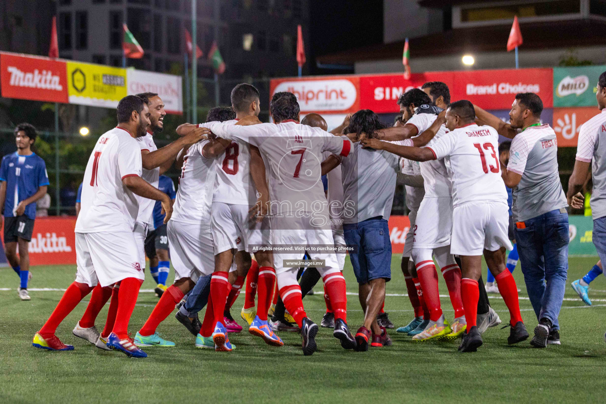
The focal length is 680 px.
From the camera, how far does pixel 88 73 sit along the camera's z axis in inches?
714

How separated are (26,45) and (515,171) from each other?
46.8 m

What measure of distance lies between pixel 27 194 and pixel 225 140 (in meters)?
5.30

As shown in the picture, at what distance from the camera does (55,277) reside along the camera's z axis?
12.7 meters

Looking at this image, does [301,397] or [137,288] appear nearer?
[301,397]

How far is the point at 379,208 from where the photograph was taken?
6.35 metres

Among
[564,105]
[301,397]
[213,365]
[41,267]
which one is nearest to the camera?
[301,397]

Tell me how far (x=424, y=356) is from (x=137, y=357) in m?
2.41

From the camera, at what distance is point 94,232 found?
5.75m

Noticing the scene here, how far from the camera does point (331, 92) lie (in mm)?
20375

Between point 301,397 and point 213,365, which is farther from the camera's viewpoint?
point 213,365

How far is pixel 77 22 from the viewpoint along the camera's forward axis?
57.8m

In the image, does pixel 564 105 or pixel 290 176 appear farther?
pixel 564 105

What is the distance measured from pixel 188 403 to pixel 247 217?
7.40 ft

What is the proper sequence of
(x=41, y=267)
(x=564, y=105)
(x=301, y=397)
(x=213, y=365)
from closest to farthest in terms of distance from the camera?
(x=301, y=397), (x=213, y=365), (x=41, y=267), (x=564, y=105)

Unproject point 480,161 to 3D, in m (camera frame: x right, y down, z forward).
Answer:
(1.61, -0.37, 6.21)

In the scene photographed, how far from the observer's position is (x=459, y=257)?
6863mm

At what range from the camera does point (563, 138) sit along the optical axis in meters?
19.0

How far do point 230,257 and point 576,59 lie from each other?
21.4 m

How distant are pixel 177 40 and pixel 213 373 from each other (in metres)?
58.7

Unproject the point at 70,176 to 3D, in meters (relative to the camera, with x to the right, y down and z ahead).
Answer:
(-6.74, -0.73, 19.78)

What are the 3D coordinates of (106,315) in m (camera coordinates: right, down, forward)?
(-2.40, 1.38, 8.31)

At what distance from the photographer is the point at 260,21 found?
63.3 m
